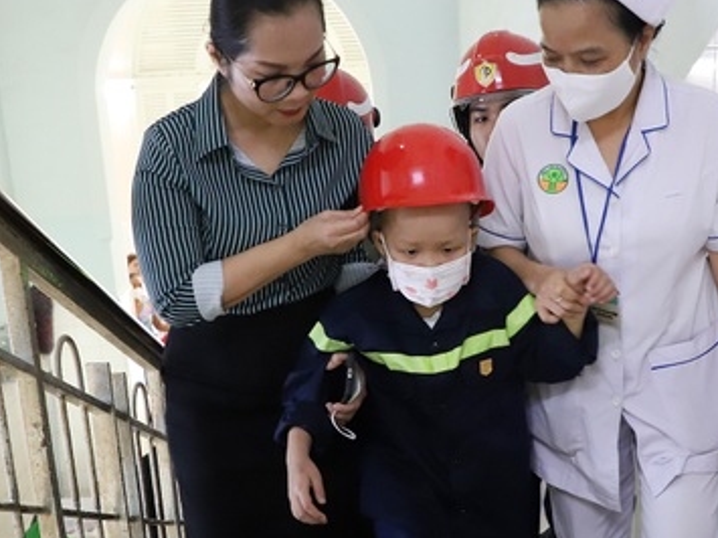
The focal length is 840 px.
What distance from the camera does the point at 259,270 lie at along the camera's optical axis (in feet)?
5.20

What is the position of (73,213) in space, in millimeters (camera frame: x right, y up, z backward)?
(-2257, 431, -6917)

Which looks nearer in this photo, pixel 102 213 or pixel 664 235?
pixel 664 235

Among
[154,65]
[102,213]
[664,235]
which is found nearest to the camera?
[664,235]

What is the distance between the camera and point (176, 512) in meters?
2.42

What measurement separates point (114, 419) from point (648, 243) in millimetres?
1379

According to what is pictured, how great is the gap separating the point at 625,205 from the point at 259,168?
719 millimetres

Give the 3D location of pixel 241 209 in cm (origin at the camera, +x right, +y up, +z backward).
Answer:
(-23, 12, -168)

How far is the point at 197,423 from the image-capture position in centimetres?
175

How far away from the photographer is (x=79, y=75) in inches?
269

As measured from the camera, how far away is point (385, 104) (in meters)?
6.79

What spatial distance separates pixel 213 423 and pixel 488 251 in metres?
0.68

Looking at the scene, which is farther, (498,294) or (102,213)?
(102,213)

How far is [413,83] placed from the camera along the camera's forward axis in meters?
6.80

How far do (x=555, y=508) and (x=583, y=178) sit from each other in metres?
0.72

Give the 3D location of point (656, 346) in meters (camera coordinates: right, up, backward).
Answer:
(0.59, -0.15, -1.62)

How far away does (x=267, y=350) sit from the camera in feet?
5.69

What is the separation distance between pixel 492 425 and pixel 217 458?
577 mm

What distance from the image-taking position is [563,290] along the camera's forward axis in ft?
5.01

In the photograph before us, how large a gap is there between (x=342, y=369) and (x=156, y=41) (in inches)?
296

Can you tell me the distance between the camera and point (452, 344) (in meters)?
1.62

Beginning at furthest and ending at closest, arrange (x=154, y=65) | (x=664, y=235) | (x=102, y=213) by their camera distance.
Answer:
1. (x=154, y=65)
2. (x=102, y=213)
3. (x=664, y=235)
